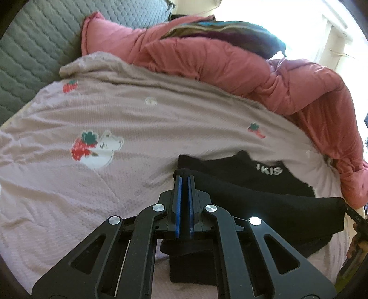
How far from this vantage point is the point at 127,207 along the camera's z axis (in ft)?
0.554

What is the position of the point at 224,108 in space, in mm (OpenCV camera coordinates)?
(125, -117, 410)

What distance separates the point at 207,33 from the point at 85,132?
20.28 inches

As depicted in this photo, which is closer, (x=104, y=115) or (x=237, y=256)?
(x=237, y=256)

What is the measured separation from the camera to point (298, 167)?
333mm

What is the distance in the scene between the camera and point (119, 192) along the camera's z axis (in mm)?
179

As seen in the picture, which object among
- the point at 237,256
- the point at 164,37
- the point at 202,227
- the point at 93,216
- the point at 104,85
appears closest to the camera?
the point at 237,256

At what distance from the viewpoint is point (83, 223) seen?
12.9 centimetres

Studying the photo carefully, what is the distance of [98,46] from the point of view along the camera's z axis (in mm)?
361

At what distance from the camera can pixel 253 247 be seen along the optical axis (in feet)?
0.162

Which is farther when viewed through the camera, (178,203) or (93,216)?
(93,216)

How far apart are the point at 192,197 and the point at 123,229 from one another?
0.049m

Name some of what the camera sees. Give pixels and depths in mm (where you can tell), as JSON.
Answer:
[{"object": "bedsheet", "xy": [137, 119], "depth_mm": 282}, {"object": "black garment", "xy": [264, 197]}]

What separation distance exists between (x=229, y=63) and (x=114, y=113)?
38.4 centimetres

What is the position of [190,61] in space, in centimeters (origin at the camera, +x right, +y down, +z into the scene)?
(2.2, -25.7, 37.5)

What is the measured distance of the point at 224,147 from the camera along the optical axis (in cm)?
29.6

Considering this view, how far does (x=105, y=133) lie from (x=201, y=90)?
31.4cm

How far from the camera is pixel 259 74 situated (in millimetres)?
398
